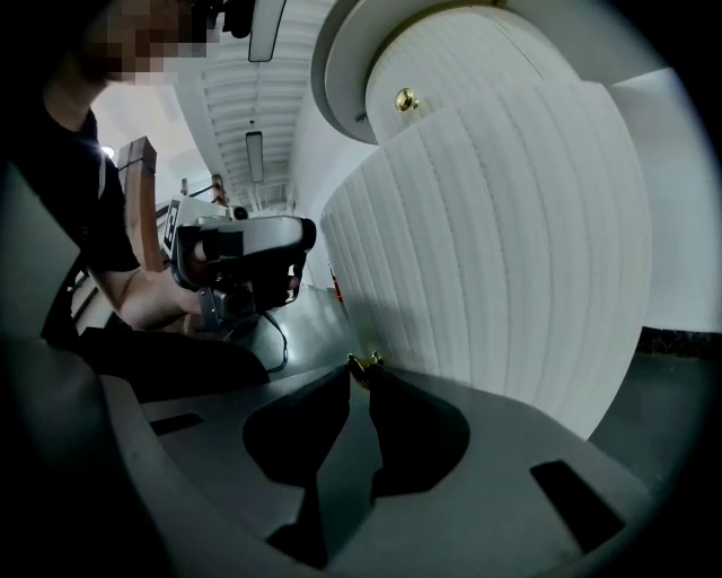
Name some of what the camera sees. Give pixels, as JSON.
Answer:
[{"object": "small brass knob", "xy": [364, 365]}]

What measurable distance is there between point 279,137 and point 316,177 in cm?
127.7

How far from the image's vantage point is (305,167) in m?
1.92

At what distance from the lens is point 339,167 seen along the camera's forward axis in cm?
125.0

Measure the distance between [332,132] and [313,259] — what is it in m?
2.17

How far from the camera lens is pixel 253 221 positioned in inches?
4.26

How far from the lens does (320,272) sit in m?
2.87

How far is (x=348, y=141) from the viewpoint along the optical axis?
1.03 m

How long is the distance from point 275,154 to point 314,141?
1433 mm

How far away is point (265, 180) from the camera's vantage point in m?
2.70

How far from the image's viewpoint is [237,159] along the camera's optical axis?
2.01 meters

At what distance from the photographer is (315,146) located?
148.5cm

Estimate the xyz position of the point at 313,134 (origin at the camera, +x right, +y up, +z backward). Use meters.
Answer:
(-0.523, 1.617, -1.445)

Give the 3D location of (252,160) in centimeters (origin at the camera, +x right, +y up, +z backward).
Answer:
(-156.7, 178.2, -186.9)
